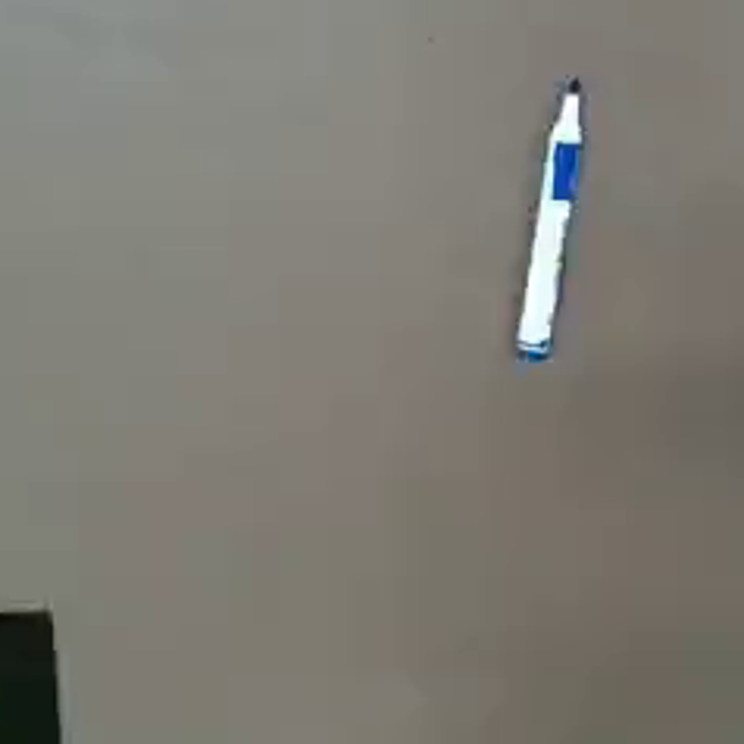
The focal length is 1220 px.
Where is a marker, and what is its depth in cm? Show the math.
Position in the image: (564, 139)
Endpoints: (531, 361), (575, 83)
Size in pixels = √((575 − 531)² + (361 − 83)²) = 281 px
True size ≈ 13.9 cm
Depth = focal length × true size ÷ size in pixels = 1220 × 13.9 ÷ 281 = 60.3 cm
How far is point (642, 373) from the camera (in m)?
0.61
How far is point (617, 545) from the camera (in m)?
0.62
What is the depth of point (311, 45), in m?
0.59
